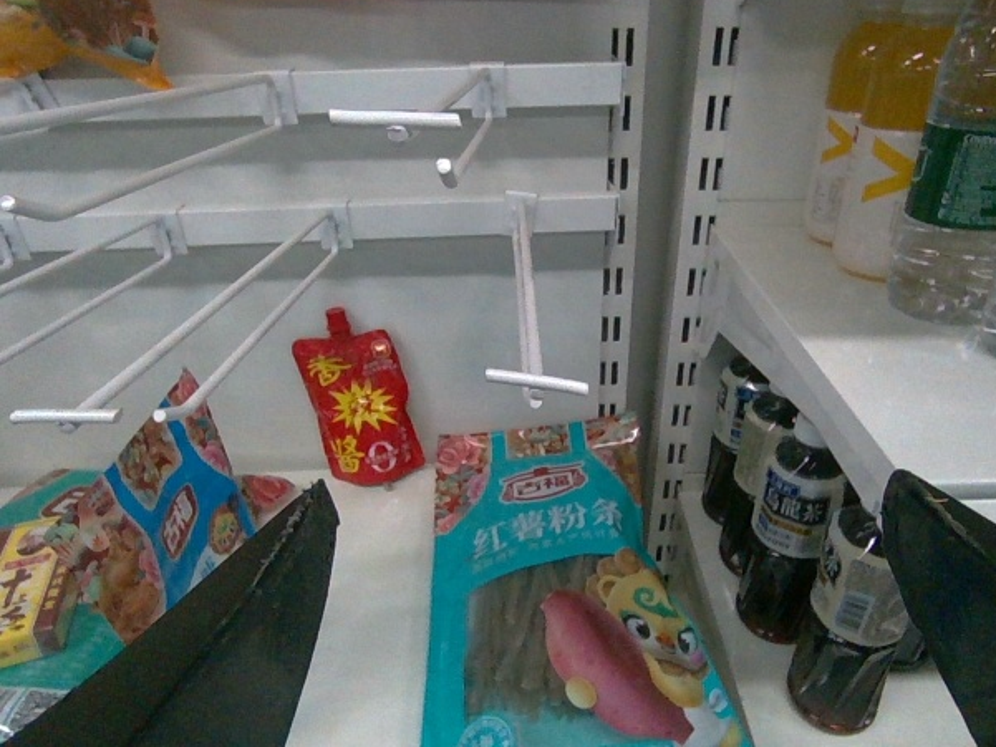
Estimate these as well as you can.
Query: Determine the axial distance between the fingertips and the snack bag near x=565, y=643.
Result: Measured along the approach axis, the fingertips are short of the snack bag near x=565, y=643 by 20.5 cm.
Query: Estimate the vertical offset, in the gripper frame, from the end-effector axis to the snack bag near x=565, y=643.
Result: The TCP, moving up or down in gripper coordinates to center on the snack bag near x=565, y=643, needs to go 30.4 cm down.
